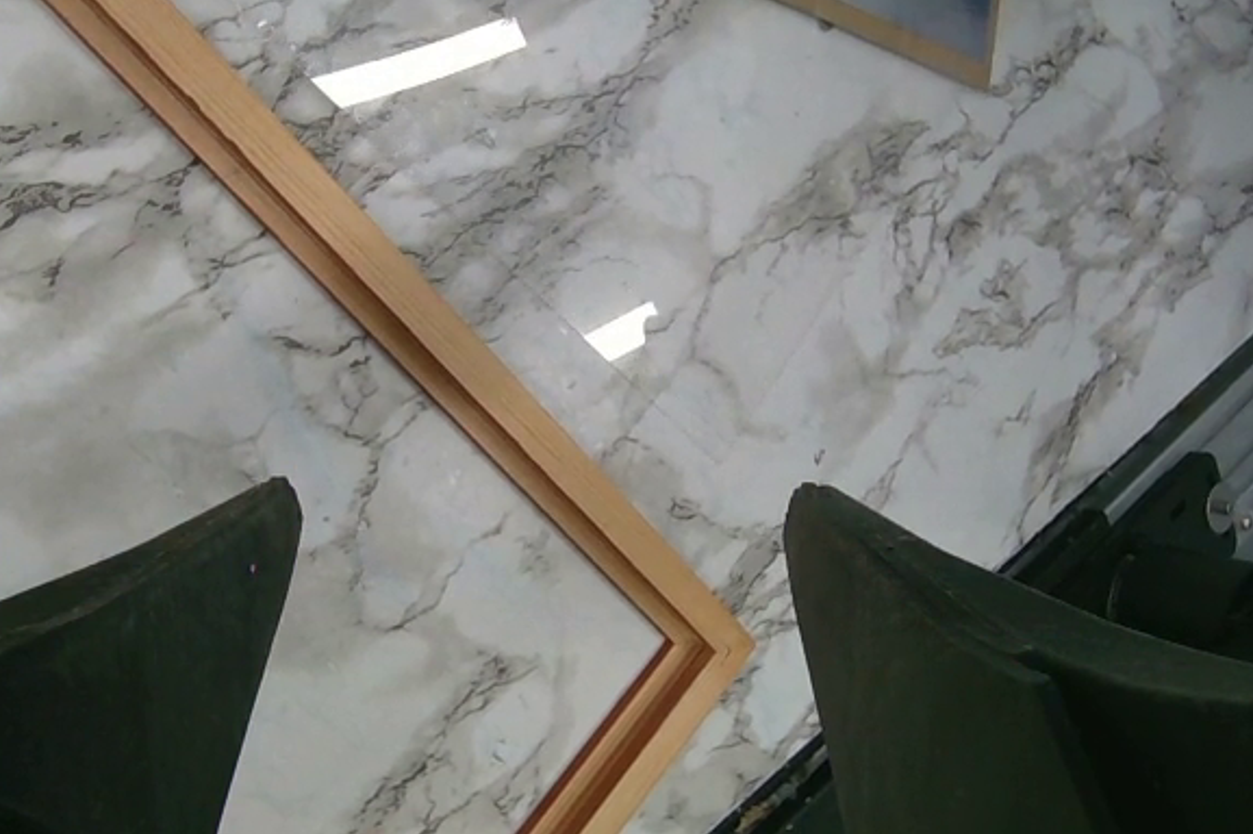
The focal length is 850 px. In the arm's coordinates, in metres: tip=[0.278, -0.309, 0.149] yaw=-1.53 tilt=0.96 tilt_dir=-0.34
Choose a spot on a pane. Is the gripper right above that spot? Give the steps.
Pane: pixel (109, 357)
Where the gripper would land: (364, 458)
Gap right in the picture: about -0.071 m
Gap up in the picture: about 0.031 m
Picture right, in the arm's axes = (cos(yaw), sin(yaw)) = (cos(-1.53), sin(-1.53)) = (0.041, -0.999)
Picture up, in the arm's axes = (-sin(yaw), cos(yaw)) = (0.999, 0.041)
Move = gap right * picture right + gap up * picture up = -0.071 * (0.041, -0.999) + 0.031 * (0.999, 0.041) = (0.028, 0.072) m
Goal = tip + move = (0.278, -0.309) + (0.028, 0.072) = (0.306, -0.237) m
Length of the move = sqrt(0.028^2 + 0.072^2) = 0.077 m
Lined up (within 0.02 m)? 0.077 >= 0.02, so no
